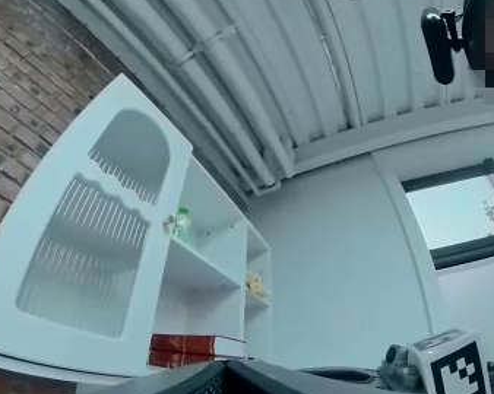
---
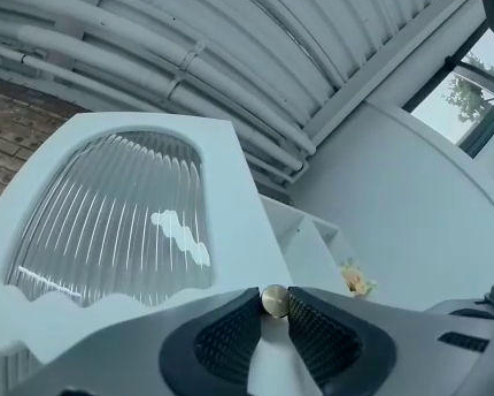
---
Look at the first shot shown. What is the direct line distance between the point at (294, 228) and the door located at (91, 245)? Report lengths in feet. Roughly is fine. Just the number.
5
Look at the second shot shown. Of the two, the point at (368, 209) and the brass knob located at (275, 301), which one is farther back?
point at (368, 209)
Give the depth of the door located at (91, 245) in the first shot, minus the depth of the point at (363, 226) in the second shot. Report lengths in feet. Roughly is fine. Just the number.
-2
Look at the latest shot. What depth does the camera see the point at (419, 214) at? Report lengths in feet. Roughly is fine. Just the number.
2
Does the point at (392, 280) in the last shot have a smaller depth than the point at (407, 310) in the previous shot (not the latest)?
yes
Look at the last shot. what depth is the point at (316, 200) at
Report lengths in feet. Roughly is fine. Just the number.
4
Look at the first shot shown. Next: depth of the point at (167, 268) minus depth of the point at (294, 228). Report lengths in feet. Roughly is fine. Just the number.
-3
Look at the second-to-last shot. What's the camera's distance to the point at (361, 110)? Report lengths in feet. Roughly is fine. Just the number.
5
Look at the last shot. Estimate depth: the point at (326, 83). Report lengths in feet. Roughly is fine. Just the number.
4
